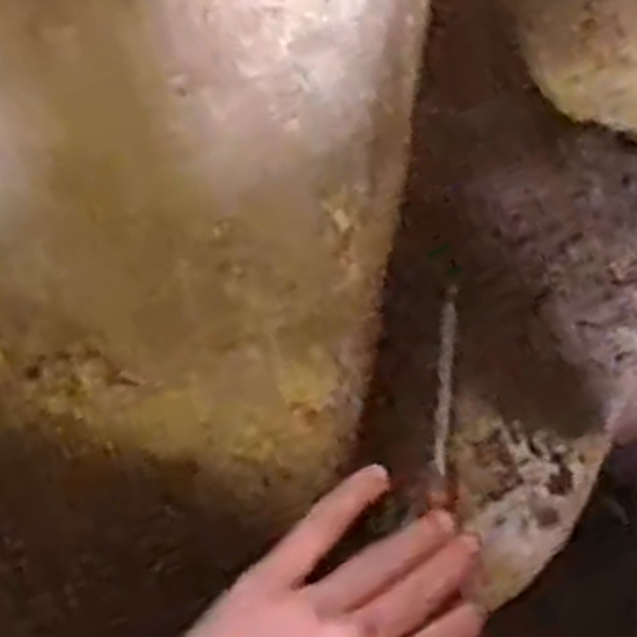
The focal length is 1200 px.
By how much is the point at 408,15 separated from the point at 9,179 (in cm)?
17.8

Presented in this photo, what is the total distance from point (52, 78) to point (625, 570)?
1.356ft

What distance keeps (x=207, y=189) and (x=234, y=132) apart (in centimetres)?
2.6

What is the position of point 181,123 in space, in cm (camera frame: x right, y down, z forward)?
(-5.3, -7.6, 46.8)

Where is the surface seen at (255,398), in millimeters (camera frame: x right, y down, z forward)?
(-27, 34, 522)

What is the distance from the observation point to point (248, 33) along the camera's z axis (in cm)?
44.9

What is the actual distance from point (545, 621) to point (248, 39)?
1.250 ft

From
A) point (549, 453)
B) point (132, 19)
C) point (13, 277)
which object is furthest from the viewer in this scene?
point (549, 453)

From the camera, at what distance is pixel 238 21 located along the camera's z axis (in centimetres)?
44.8

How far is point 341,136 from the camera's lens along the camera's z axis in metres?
0.47

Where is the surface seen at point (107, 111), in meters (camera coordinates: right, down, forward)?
(-0.081, -0.080, 0.468)

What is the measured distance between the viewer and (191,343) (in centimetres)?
50.7

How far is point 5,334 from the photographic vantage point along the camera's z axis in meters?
0.54

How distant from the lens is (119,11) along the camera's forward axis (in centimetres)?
45.6

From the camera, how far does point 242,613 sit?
45.3 centimetres

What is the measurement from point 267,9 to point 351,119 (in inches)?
2.15

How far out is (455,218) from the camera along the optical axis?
1.983ft

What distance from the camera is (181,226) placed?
484 millimetres

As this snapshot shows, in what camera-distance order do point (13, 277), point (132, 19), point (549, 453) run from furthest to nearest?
point (549, 453), point (13, 277), point (132, 19)

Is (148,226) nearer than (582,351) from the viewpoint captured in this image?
Yes

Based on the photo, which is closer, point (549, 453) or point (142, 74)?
point (142, 74)

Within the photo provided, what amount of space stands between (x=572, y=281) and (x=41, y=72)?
11.56 inches
